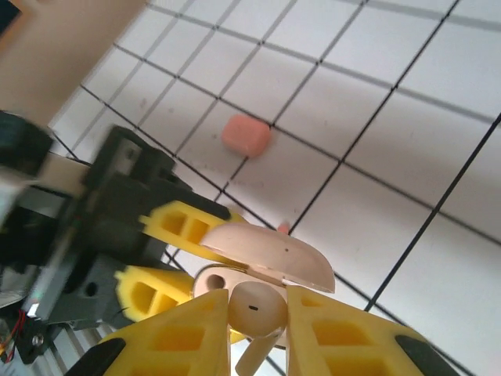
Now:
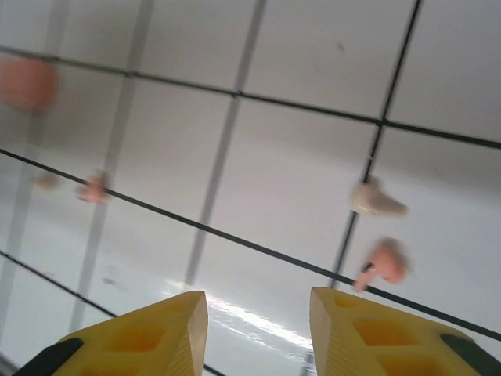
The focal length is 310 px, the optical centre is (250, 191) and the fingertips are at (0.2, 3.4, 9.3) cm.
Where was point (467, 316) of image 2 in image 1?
out of view
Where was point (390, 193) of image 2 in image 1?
out of view
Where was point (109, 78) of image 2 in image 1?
[322, 158]
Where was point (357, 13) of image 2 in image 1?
out of view
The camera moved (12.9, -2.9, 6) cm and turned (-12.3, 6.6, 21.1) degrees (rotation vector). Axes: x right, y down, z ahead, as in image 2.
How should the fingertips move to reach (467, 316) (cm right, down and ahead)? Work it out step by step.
Match in image 1: out of view, so can't triangulate
Estimated depth ≈ 17.1 cm
Right of the camera ≈ 12.2 cm
Down from the camera ≈ 7.0 cm
Offset = (right, down, depth) - fingertips = (12.2, 7.0, 17.1) - (0.2, 3.4, 9.3) = (12.0, 3.6, 7.8) cm
Between the fingers? no
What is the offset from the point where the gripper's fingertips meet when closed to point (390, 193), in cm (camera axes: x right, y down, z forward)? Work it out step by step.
Match in image 1: out of view, so can't triangulate
Estimated depth ≈ 18.5 cm
Right of the camera = (x - centre x) · depth / focal length = (390 - 250) · 18.5 / 310 = 8.4 cm
Down from the camera = (y - centre y) · depth / focal length = (193 - 191) · 18.5 / 310 = 0.1 cm
Offset = (right, down, depth) - fingertips = (8.4, 0.1, 18.5) - (0.2, 3.4, 9.3) = (8.2, -3.3, 9.2) cm
Between the fingers? no
